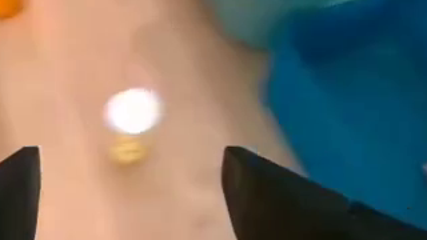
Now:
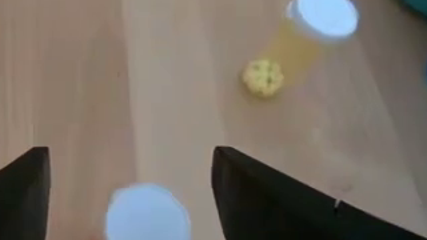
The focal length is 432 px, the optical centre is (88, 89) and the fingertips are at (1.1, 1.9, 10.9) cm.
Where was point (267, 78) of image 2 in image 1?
[130, 150]
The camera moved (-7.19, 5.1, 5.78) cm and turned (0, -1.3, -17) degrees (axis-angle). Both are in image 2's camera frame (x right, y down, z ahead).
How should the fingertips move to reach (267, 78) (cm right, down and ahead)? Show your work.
Match in image 1: (130, 150)
Lens distortion: small
With the camera's turn undone = (130, 150) rotated by (0, 1.3, 17) degrees = (120, 161)
Disparity in x = 120 − 267 = -147 px
Pixels from centre = 120 − 88 = 32 px
Depth = (focal length × move right − pixels from centre × move ahead) ÷ disparity = (432 × (-7.19) − 32 × 5.78) ÷ (-147) = (-3106.08 − 184.96) ÷ (-147) = -3291.04 ÷ (-147) = 22.4 cm
Right of the camera = (x − centre x) × depth ÷ focal length = (267 − 88) × 22.4 ÷ 432 = 9.3 cm
Down from the camera = (y − centre y) × depth ÷ focal length = (78 − 89) × 22.4 ÷ 432 = -0.6 cm
From the fingertips = (right, down, depth) − fingertips = (9.3, -0.6, 22.4) − (1.1, 1.9, 10.9) = (8.2, -2.5, 11.5) cm
Would the fingertips close on that exact spot? no
